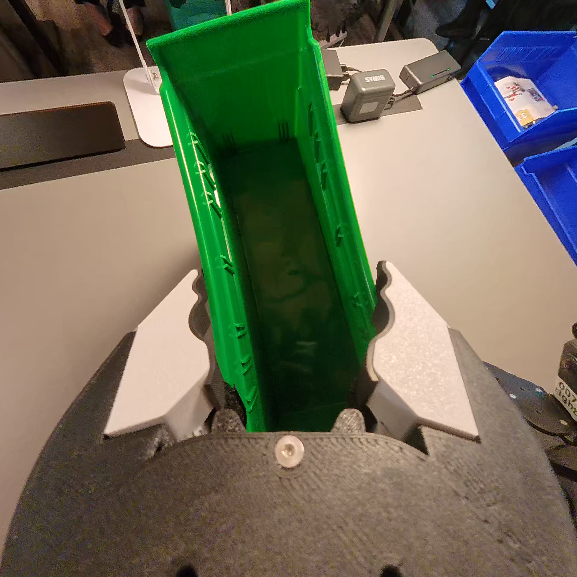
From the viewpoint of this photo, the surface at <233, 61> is 170 mm away.
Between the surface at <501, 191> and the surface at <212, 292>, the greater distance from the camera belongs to the surface at <501, 191>.
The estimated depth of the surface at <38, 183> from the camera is 351 mm.
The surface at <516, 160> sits 619 mm from the camera.
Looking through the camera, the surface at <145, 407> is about 62 mm away.
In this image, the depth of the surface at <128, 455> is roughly 53 mm.
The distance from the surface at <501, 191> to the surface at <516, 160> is 264 mm.
